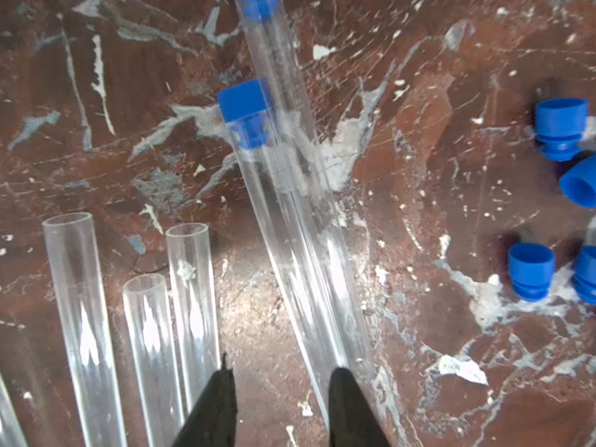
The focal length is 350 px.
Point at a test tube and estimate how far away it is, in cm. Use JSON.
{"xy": [71, 243], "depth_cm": 13.4}
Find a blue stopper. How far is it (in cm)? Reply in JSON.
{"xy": [595, 178], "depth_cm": 13.4}
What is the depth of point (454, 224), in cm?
14.8
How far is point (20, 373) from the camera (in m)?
0.143
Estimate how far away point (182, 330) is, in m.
0.145
